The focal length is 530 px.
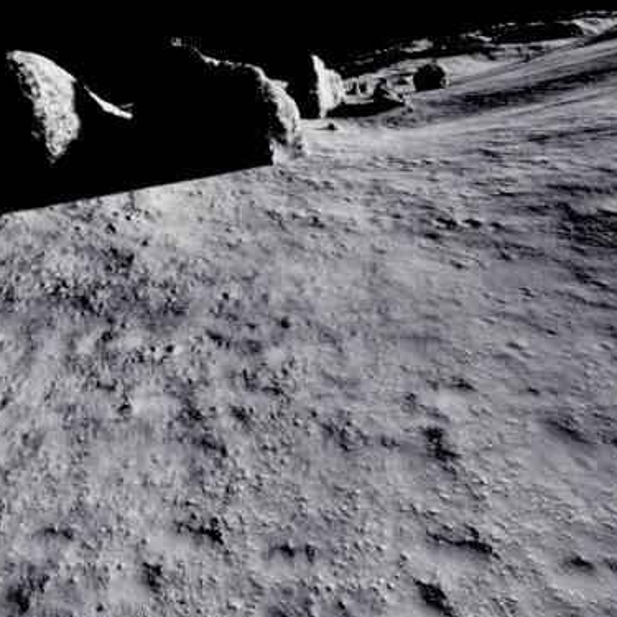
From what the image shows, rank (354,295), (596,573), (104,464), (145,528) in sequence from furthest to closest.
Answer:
(354,295) → (104,464) → (145,528) → (596,573)

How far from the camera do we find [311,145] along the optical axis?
42.1 meters

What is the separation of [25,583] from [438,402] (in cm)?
779

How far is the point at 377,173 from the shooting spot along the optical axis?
96.6 ft

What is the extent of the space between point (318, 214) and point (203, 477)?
1610 centimetres

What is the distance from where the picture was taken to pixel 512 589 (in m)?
6.52

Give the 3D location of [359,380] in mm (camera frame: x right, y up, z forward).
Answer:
(1155, -1652, 11689)

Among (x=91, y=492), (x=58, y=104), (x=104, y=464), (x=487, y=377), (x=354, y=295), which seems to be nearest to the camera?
(x=91, y=492)

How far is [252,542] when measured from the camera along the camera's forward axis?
7.96m

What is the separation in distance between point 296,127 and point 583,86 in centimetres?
3980

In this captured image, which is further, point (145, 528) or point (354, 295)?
point (354, 295)

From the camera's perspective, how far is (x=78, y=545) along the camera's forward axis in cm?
834

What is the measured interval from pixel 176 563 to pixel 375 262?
40.3 ft

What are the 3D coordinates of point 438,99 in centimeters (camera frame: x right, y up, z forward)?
(1867, 2953, 7756)

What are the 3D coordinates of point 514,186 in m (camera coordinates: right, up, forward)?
(8.97, 5.22, 23.21)

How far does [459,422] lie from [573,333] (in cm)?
416

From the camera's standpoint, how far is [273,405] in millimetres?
11310

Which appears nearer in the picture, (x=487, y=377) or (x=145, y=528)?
(x=145, y=528)

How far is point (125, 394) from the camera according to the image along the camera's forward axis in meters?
12.5

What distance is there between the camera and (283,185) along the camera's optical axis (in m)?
29.2

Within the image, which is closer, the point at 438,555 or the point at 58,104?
the point at 438,555

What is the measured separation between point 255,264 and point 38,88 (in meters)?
16.2

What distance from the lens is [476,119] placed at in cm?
5897
